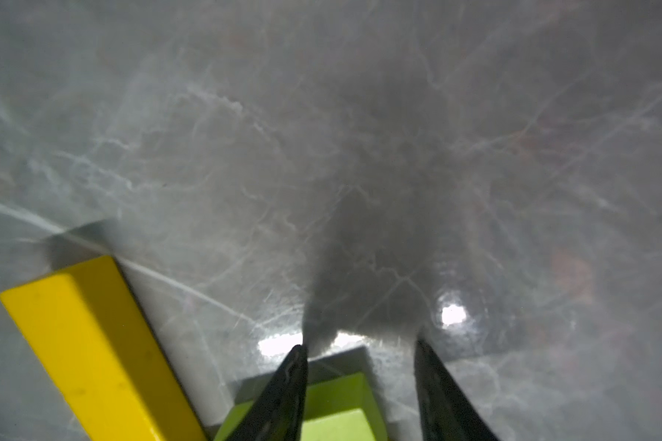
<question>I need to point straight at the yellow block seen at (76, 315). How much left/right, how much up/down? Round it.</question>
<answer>Correction is 9 cm to the left and 2 cm up.</answer>
